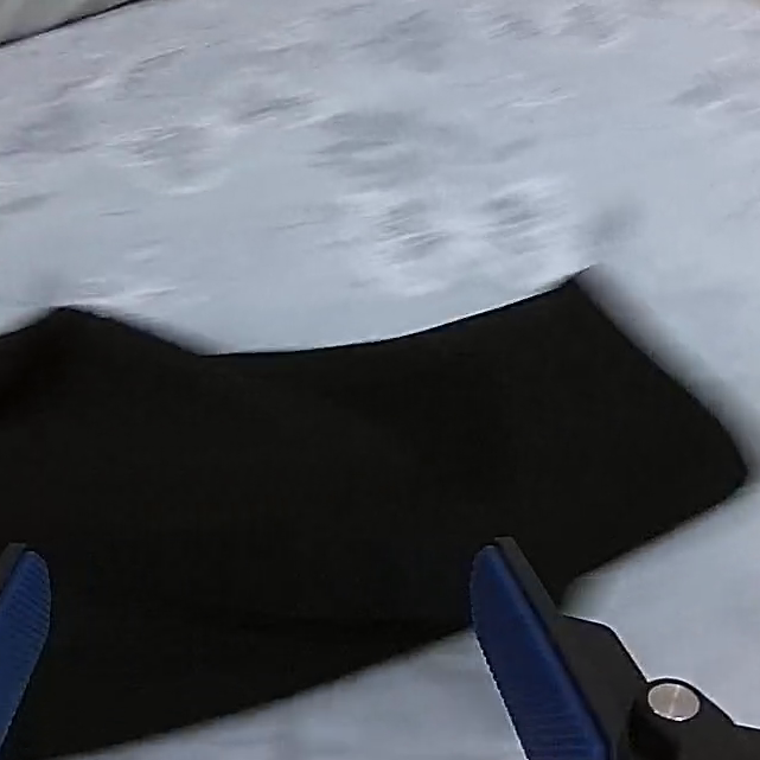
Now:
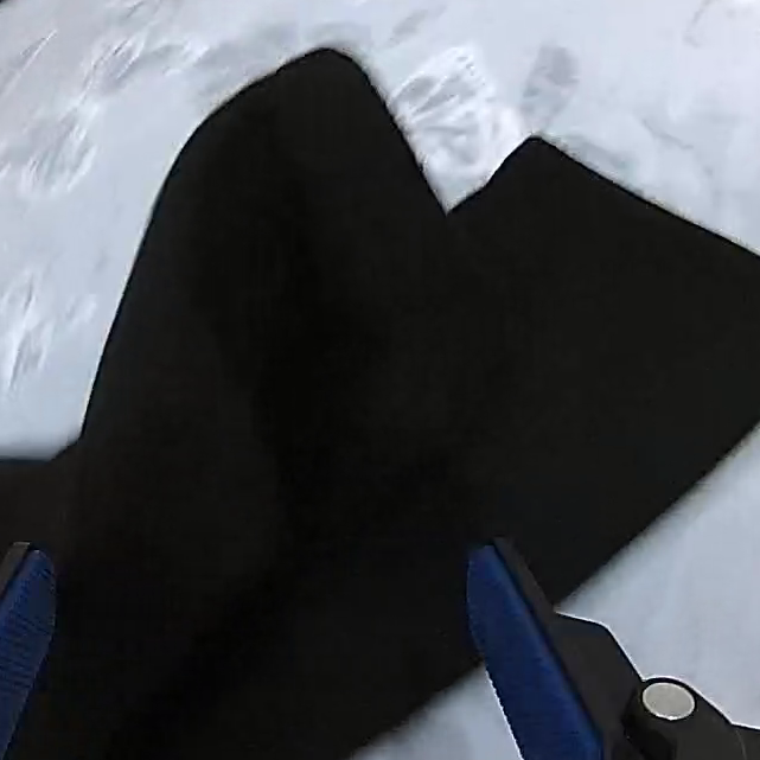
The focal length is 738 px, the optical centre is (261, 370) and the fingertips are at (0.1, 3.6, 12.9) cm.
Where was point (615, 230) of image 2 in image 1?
[617, 358]
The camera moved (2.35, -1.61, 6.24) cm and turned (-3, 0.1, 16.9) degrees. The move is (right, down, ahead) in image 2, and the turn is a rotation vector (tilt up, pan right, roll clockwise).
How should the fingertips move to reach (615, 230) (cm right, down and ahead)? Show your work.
Same point in image 1: (617, 358)
Lens distortion: too large to triangulate
Depth ≈ 19.1 cm
Right of the camera ≈ 10.1 cm
Down from the camera ≈ -4.0 cm
Offset = (right, down, depth) − fingertips = (10.1, -4.0, 19.1) − (0.1, 3.6, 12.9) = (10.0, -7.6, 6.2) cm
Between the fingers? no
